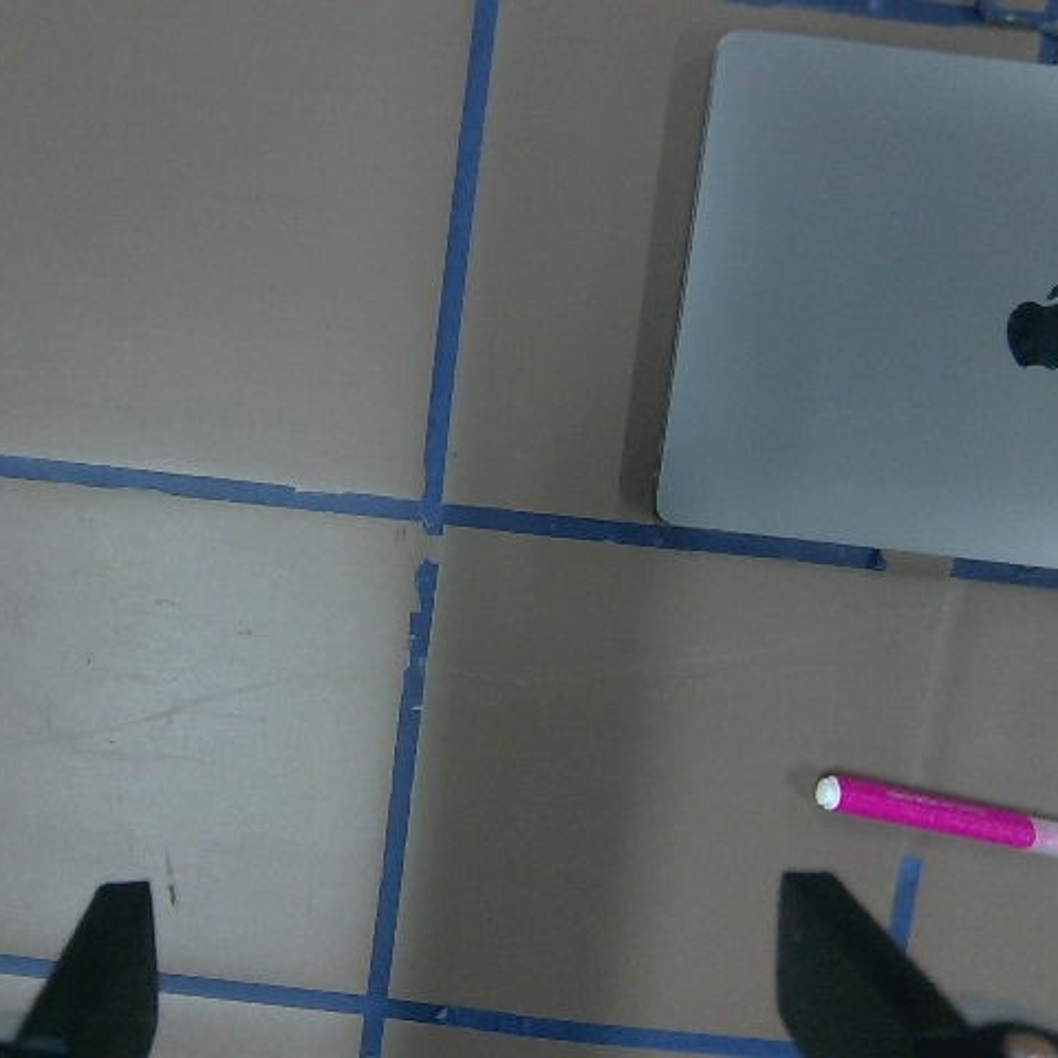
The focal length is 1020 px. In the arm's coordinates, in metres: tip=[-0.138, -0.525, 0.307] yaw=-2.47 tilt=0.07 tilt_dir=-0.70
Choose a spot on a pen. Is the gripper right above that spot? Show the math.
Pen: at (887, 803)
Going straight down, the gripper lands at: (423, 627)
Error right in the picture ≈ 0.209 m
Error up in the picture ≈ -0.084 m
Picture right, in the arm's axes = (cos(yaw), sin(yaw)) = (cos(-2.47), sin(-2.47)) = (-0.783, -0.622)
Picture up, in the arm's axes = (-sin(yaw), cos(yaw)) = (0.622, -0.783)
Move = error right × picture right + error up × picture up = 0.209 × (-0.783, -0.622) + (-0.084) × (0.622, -0.783) = (-0.216, -0.064) m
New position = tip + move = (-0.138, -0.525) + (-0.216, -0.064) = (-0.354, -0.589) m
Length of the move = √((-0.216)² + (-0.064)²) = 0.225 m
Lined up (within 0.02 m)? 0.225 ≥ 0.02, so no
